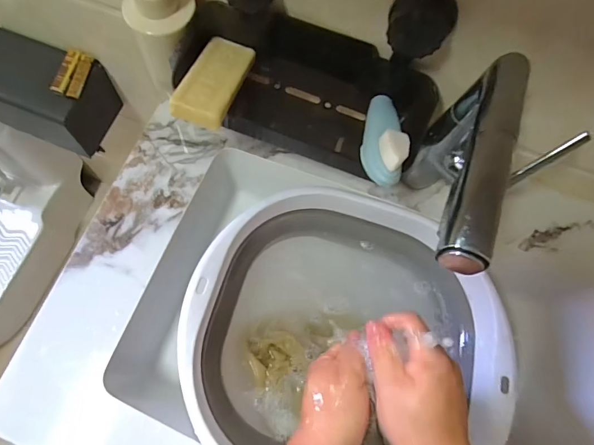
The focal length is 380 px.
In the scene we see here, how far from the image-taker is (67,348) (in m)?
0.40

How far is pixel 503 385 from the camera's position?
0.42m

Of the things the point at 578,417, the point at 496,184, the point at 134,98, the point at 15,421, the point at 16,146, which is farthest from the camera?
the point at 16,146

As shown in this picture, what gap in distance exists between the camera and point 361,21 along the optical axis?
38.0 cm

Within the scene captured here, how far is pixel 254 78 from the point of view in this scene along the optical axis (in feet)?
1.42

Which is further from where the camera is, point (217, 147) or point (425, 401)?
point (217, 147)

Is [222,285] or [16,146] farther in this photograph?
[16,146]

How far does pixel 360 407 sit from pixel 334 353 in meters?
0.05

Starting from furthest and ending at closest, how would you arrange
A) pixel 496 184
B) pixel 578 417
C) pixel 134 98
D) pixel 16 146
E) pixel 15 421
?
pixel 16 146 → pixel 134 98 → pixel 578 417 → pixel 15 421 → pixel 496 184

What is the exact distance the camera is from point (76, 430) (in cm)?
37.7

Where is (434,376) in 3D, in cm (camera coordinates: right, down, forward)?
(9.9, 11.2, 28.7)

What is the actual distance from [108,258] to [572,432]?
0.56 meters

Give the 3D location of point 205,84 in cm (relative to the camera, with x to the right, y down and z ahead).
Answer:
(-9.3, -13.8, 37.2)

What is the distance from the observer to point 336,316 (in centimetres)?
48.8

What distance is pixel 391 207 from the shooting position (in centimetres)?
49.1

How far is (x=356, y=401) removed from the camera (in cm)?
30.1

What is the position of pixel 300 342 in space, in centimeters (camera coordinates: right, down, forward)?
(0.3, 14.9, 47.2)

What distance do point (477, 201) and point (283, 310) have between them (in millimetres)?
297

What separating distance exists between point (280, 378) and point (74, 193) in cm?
97.1

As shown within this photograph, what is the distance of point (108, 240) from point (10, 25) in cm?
43.7

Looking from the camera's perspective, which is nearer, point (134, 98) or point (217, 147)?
point (217, 147)

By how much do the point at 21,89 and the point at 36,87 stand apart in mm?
23

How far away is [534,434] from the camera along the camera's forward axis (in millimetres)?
486
